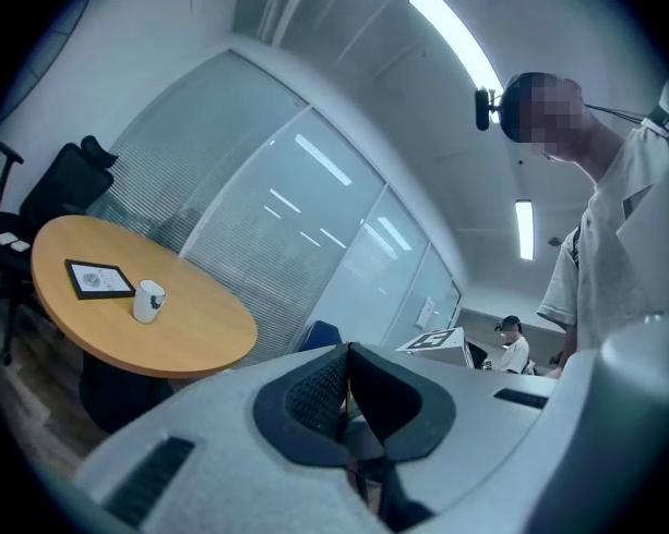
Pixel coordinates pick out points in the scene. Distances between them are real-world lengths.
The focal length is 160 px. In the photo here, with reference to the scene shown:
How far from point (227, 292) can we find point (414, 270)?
2.065 meters

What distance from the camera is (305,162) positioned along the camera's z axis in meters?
1.215

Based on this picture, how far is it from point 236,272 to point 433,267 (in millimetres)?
2558

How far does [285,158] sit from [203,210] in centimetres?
72.6

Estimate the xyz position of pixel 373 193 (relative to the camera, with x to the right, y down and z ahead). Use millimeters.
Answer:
(403, -763, 1584)

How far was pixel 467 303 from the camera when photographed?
3181 mm

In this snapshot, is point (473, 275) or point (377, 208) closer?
point (377, 208)

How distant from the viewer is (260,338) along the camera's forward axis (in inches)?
48.06

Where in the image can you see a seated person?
(515, 350)

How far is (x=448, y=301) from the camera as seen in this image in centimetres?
283.2

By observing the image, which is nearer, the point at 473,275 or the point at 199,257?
the point at 199,257

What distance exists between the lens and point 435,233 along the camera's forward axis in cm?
227.0

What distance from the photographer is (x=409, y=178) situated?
1.863m

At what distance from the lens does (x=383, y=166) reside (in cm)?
163.5

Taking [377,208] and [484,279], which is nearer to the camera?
[377,208]

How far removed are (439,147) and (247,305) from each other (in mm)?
2982

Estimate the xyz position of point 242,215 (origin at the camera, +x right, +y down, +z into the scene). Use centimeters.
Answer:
(-65.4, -36.5, 106.2)

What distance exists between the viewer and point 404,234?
1884mm
